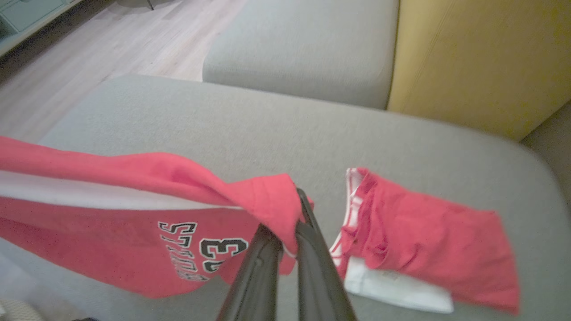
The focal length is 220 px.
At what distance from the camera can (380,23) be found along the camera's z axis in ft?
2.30

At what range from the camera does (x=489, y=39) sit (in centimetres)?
34.1

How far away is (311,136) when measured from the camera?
1.425ft

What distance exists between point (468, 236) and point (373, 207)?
0.11m

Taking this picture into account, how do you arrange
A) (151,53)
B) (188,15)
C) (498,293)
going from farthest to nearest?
(188,15) → (151,53) → (498,293)

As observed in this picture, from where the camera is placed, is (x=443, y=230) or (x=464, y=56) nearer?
(x=443, y=230)

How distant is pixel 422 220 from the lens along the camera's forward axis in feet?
0.92

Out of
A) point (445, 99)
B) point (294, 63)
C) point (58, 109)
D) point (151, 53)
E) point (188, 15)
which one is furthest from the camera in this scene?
point (188, 15)

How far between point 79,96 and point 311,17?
143.0cm

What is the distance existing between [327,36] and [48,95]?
1750mm

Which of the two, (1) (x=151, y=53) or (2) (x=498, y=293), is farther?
(1) (x=151, y=53)

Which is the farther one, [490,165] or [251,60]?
[251,60]

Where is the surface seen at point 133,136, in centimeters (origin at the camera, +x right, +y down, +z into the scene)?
(-33.6, -9.2, 47.9)

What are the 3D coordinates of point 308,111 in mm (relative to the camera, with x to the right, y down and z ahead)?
(50, -147, 480)

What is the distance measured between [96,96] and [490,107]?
3.121 feet

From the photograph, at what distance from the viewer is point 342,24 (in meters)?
0.68

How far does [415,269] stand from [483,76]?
385 millimetres

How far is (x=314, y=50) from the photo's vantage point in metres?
0.63

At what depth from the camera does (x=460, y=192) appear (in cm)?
35.3

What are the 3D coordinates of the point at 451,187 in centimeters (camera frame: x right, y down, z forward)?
(27.4, 1.5, 35.9)

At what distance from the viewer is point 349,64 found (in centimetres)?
59.4

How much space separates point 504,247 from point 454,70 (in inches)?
12.65

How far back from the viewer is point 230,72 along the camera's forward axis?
2.131ft
